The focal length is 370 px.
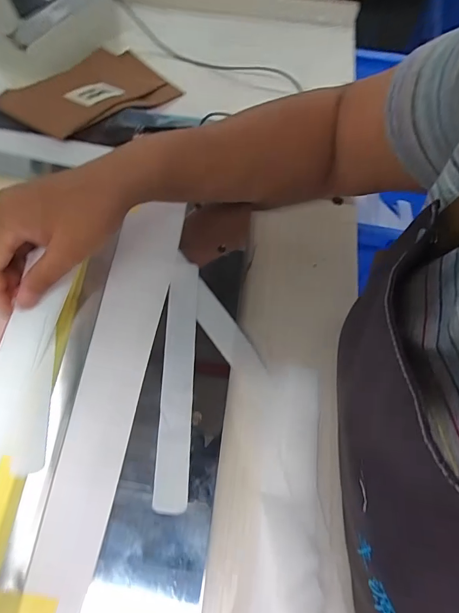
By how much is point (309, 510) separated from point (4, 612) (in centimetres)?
21.5

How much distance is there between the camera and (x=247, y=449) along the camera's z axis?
289 mm

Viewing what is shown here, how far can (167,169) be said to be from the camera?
0.953ft

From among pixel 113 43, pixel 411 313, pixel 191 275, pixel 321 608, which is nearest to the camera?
pixel 411 313

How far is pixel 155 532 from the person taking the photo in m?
0.24

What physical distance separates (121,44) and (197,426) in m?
0.49

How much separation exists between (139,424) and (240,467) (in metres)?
0.09

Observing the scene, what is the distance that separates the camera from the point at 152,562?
236mm

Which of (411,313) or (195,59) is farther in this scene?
(195,59)

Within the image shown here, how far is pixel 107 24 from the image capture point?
0.48 m

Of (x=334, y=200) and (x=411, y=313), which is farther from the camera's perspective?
(x=334, y=200)

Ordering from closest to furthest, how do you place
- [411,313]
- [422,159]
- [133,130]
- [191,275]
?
[411,313], [422,159], [191,275], [133,130]

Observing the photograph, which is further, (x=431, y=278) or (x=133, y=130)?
(x=133, y=130)

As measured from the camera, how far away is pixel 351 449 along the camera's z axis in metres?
0.22

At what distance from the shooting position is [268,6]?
22.12 inches

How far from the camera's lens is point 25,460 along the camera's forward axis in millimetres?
254

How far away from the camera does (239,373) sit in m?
0.31

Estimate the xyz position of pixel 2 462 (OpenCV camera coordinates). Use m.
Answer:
(-0.169, 0.116, 0.252)

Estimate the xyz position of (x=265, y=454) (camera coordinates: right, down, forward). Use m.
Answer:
(0.026, 0.117, 0.288)

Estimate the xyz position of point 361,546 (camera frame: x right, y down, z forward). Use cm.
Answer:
(7.0, 13.1, 20.1)

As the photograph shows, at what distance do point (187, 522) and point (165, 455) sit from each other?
4.8cm

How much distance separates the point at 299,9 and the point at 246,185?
1.249 ft

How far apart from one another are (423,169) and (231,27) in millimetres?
416
